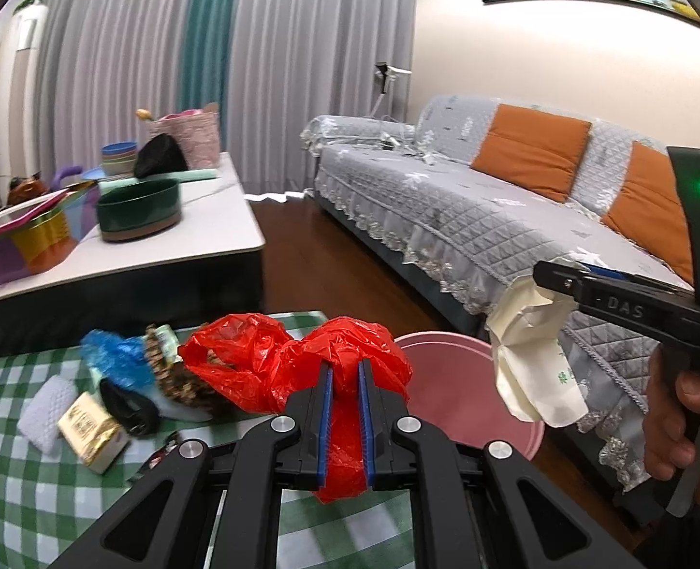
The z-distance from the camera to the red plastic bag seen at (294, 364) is 13.1 cm.
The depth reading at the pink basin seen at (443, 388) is 45.6 cm.
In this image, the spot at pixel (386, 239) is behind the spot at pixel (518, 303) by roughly 85.9 cm.
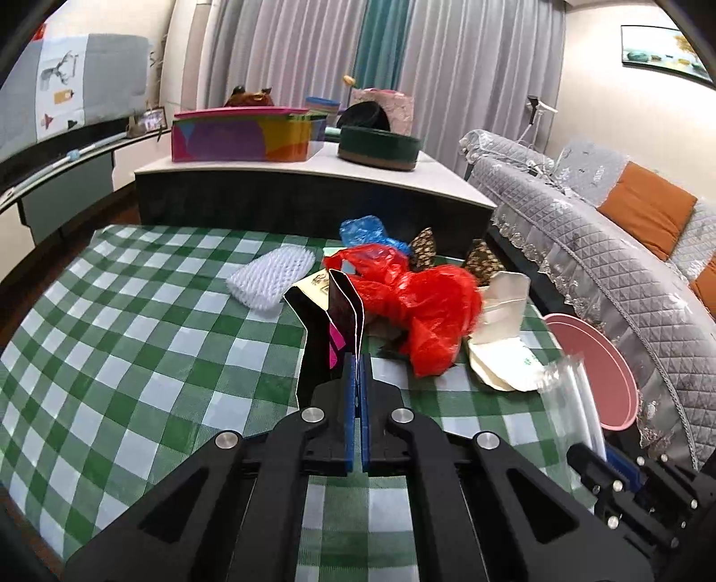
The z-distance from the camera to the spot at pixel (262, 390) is 19.1 cm.
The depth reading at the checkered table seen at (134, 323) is 20.8 cm.
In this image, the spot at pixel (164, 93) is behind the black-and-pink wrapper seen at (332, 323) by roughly 100.2 cm.
